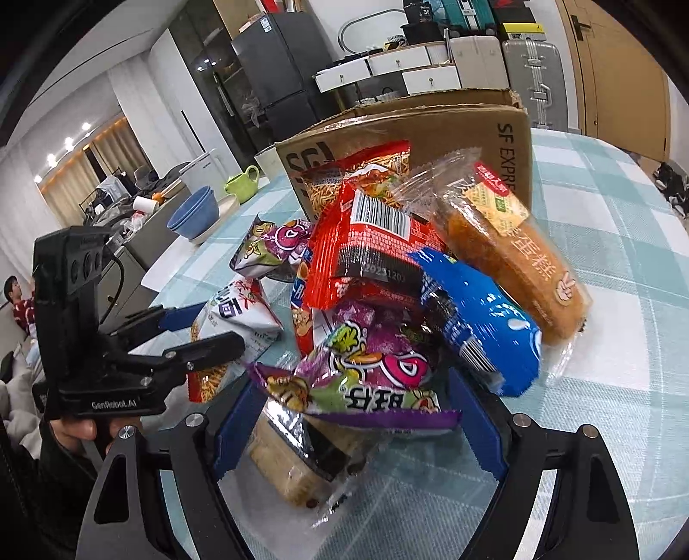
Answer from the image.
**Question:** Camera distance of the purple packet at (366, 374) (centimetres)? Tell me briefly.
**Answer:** It's 11 cm away.

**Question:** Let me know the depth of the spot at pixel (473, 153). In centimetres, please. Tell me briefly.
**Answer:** Looks like 13 cm.

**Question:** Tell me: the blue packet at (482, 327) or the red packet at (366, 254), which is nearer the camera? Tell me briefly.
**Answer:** The closer one is the blue packet.

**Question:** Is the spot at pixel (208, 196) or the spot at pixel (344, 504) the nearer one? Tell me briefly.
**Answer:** The nearer one is the spot at pixel (344, 504).

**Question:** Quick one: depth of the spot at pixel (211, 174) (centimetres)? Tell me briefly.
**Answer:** The camera is 83 cm from the spot at pixel (211, 174).

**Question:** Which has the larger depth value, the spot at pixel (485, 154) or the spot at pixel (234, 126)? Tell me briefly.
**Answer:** The farther one is the spot at pixel (234, 126).

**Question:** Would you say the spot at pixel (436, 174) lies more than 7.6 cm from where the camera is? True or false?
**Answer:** true

